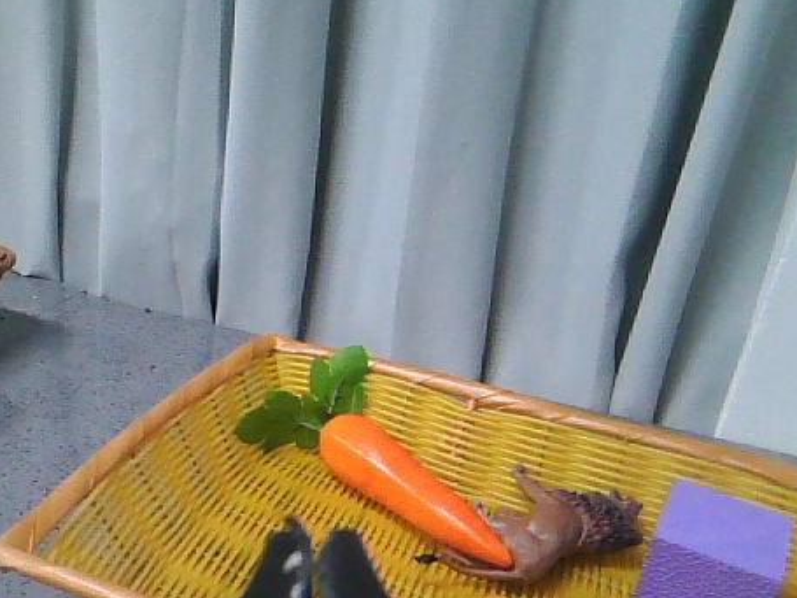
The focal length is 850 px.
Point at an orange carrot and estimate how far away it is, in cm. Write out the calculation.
Location: (359, 449)
Edge pixels: (324, 425), (511, 566)
Size in the image = √((511 − 324)² + (566 − 425)²) = 234 px
Real size ≈ 14.3 cm
Distance from the camera = focal length × real size / size in the image = 850 × 14.3 / 234 = 51.9 cm
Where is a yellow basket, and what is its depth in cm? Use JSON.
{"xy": [156, 528], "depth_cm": 45.1}
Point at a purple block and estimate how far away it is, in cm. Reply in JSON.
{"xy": [717, 558], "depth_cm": 40.8}
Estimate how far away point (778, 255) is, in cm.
63.8
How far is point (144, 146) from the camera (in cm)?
71.2
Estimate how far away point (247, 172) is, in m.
0.708
